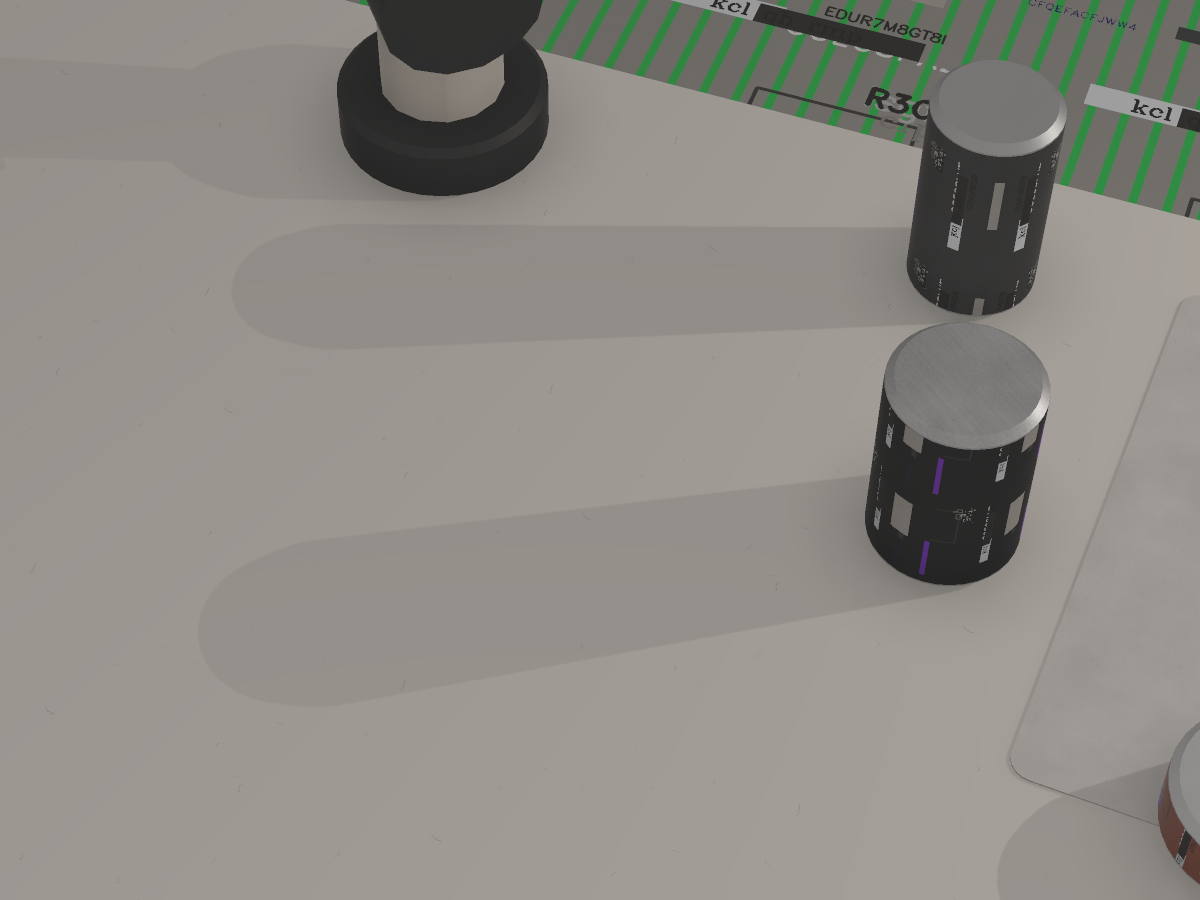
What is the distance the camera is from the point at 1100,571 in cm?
123.9

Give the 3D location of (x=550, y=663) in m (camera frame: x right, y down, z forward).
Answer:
(-0.023, 0.098, 1.205)

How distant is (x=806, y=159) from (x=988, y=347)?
10.34 inches

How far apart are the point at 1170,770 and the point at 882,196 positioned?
390 millimetres

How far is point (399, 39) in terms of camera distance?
51.30 inches

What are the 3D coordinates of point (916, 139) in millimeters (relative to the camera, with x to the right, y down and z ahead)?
(282, -277, 2346)

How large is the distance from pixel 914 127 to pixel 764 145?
0.966 m

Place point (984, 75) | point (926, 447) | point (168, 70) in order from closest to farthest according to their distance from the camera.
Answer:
point (926, 447) → point (984, 75) → point (168, 70)

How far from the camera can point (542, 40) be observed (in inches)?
95.46

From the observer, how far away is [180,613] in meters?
1.221

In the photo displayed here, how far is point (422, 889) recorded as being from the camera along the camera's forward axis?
3.709 feet

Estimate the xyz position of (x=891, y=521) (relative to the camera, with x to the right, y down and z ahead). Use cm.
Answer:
(13.4, 3.3, 121.3)

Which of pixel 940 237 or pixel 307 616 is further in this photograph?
pixel 940 237

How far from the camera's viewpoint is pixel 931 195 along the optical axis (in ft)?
4.238

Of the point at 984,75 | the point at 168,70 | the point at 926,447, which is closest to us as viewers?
the point at 926,447

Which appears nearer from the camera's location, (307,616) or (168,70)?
(307,616)

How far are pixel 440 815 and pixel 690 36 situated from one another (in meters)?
1.394

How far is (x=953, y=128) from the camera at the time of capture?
1.254 m

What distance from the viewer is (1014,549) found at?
1236mm

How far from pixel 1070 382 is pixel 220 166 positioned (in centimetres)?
46.2

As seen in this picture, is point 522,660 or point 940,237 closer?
point 522,660

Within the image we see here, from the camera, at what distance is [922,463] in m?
1.168

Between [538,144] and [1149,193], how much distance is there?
104.0 centimetres
